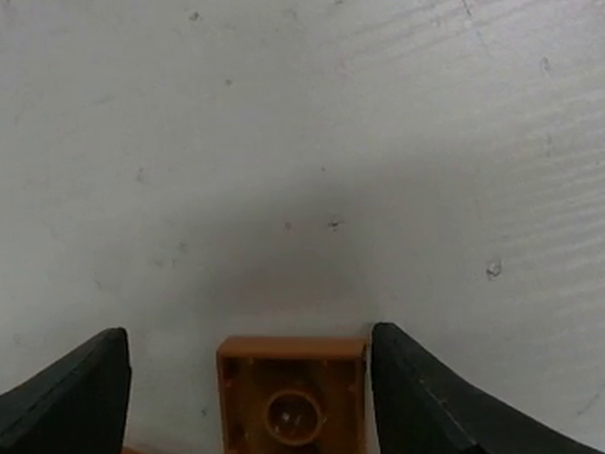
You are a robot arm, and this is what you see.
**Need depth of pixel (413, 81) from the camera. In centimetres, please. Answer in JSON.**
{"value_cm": 14.0}

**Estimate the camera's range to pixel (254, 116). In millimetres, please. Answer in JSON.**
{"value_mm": 147}

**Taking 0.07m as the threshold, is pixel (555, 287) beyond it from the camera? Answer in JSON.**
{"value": true}

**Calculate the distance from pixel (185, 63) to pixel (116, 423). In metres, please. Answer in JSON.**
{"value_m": 0.077}

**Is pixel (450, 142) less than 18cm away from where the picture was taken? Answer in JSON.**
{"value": true}

